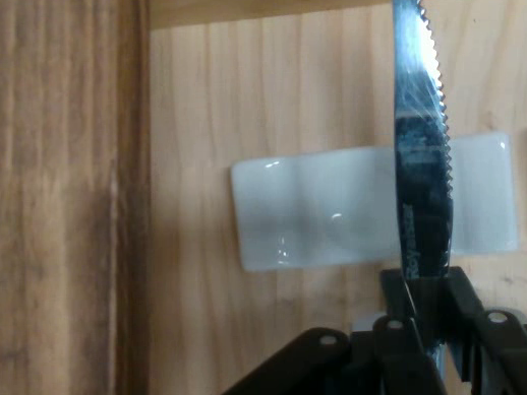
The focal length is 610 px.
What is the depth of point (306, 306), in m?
0.241
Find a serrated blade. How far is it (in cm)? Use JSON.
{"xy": [418, 142], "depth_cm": 17.1}
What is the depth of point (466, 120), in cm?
23.5
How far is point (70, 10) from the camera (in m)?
0.150
